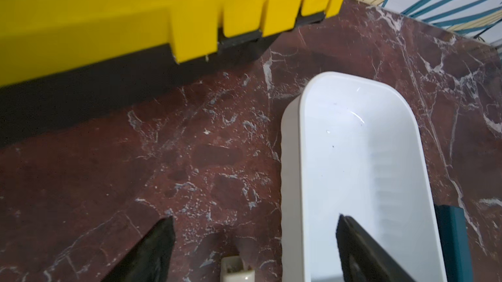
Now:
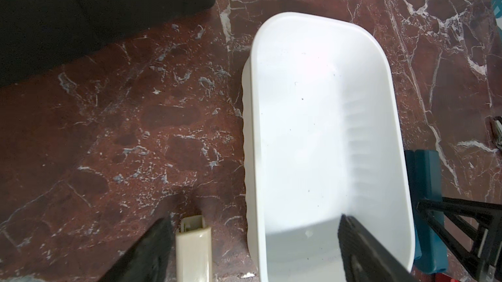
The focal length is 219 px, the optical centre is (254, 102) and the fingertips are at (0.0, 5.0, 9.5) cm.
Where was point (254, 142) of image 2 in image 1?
[302, 186]
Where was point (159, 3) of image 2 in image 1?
[223, 58]
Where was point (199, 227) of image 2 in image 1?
[240, 268]
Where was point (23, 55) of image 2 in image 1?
[114, 98]
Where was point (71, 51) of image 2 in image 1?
[145, 94]
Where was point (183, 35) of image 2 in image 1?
[232, 82]
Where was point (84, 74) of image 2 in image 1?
[149, 112]
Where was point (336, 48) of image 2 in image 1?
[366, 102]
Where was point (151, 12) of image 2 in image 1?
[214, 64]
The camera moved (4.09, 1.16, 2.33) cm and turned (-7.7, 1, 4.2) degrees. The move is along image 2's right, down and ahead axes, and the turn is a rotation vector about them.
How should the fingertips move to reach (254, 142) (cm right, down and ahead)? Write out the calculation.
Same point in image 1: (302, 186)
Lens distortion: small
Corrected for the turn = (302, 186) rotated by (7.7, -1, -4.2) degrees = (301, 150)
Parallax in x = 301 - 254 = 47 px
Pixels from centre = 301 - 254 = 47 px
Depth = (focal length × move right - pixels from centre × move ahead) / parallax = (219 × 4.09 - 47 × 2.33) / 47 = (895.71 - 109.51) / 47 = 786.2 / 47 = 16.7 cm
Right of the camera ≈ 0.1 cm
Down from the camera ≈ 2.9 cm
From the fingertips = (right, down, depth) - fingertips = (0.1, 2.9, 16.7) - (0.0, 5.0, 9.5) = (0.1, -2.1, 7.2) cm
Between the fingers? no
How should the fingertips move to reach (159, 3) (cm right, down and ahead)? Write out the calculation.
Same point in image 1: (223, 58)
Lens distortion: small
Corrected for the turn = (223, 58) rotated by (7.7, -1, -4.2) degrees = (214, 29)
Parallax in x = 214 - 159 = 55 px
Pixels from centre = 214 - 254 = -40 px
Depth = (focal length × move right - pixels from centre × move ahead) / parallax = (219 × 4.09 - (-40) × 2.33) / 55 = (895.71 - (-93.2)) / 55 = 988.91 / 55 = 18.0 cm
Right of the camera ≈ -7.8 cm
Down from the camera ≈ -7.6 cm
From the fingertips = (right, down, depth) - fingertips = (-7.8, -7.6, 18.0) - (0.0, 5.0, 9.5) = (-7.8, -12.6, 8.5) cm
Between the fingers? no
